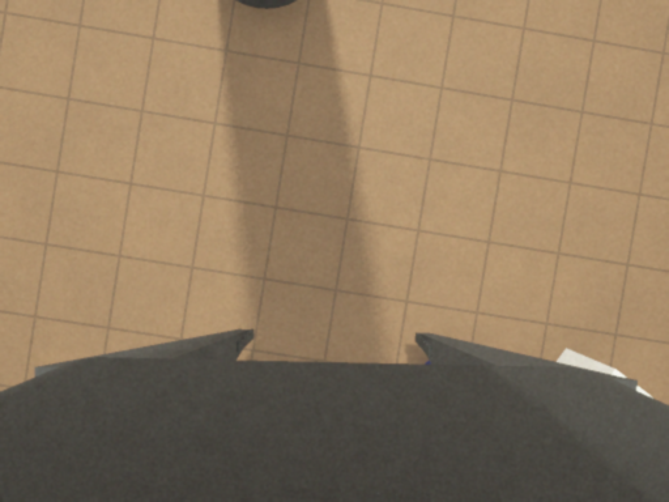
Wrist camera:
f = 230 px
the spot at (646, 98) camera depth - 0.175 meters
depth reading for the spot at (77, 232) - 0.171 meters
camera depth of the spot at (38, 272) - 0.171 meters
the spot at (247, 75) depth from viewpoint - 0.172 meters
